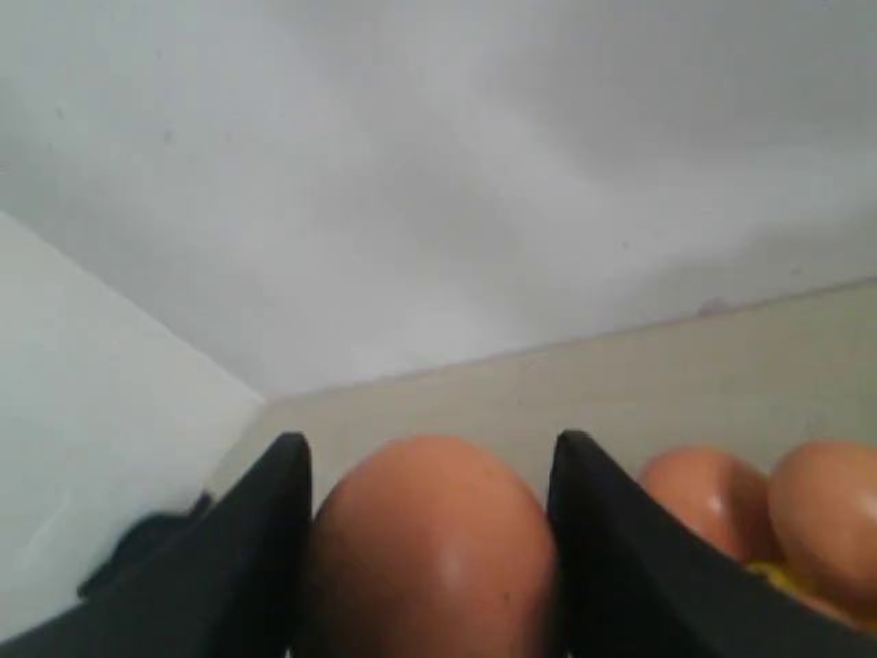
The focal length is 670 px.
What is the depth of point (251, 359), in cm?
94.5
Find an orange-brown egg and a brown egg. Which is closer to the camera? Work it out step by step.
Orange-brown egg: pixel (824, 483), depth ≈ 18.9 cm
Brown egg: pixel (430, 562), depth ≈ 8.7 cm
Compare the depths: 8.7 < 18.9
Closer to the camera: brown egg
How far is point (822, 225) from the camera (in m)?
0.314
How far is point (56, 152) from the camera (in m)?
0.697
